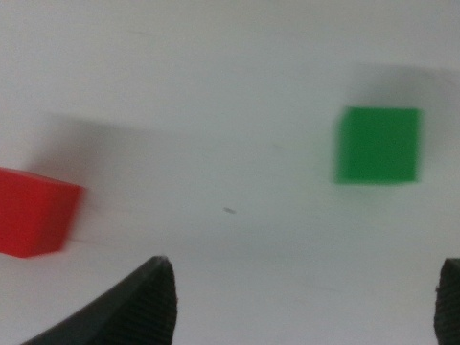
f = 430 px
Pushing the red cube at [24, 211] away from the green cube at [379, 144]: right or left, camera view?
Answer: left
Would packing the green cube at [379, 144] away shrink the tally of items right of the gripper in the camera's view?
Answer: yes
